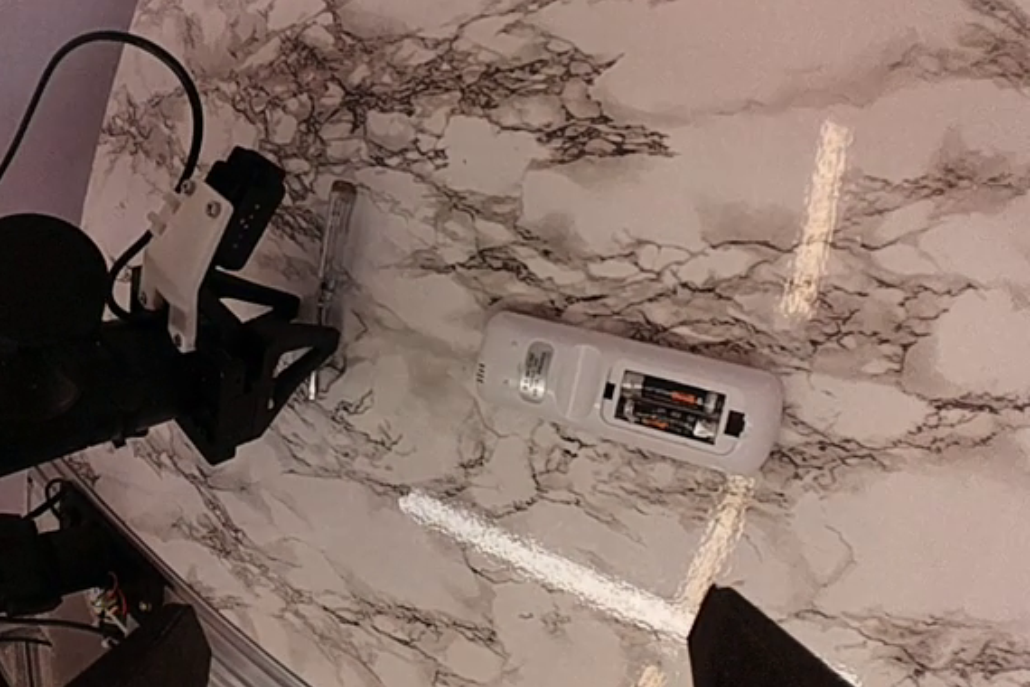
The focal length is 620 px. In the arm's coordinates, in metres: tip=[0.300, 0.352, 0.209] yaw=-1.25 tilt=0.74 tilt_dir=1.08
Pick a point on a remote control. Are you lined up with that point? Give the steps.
Remote control: at (627, 393)
Where the gripper would land if lowered straight down: (674, 461)
Gap right in the image ≈ -0.020 m
Gap up in the image ≈ 0.030 m
Image right, in the arm's axes = (cos(yaw), sin(yaw)) = (cos(-1.25), sin(-1.25)) = (0.315, -0.949)
Image up, in the arm's axes = (-sin(yaw), cos(yaw)) = (0.949, 0.315)
Move = gap right × image right + gap up × image up = -0.020 × (0.315, -0.949) + 0.030 × (0.949, 0.315) = (0.022, 0.028) m
Target = tip + move = (0.300, 0.352) + (0.022, 0.028) = (0.322, 0.380) m
Distance to move = √(0.022² + 0.028²) = 0.036 m
Lined up (within 0.02 m)? 0.036 ≥ 0.02, so no
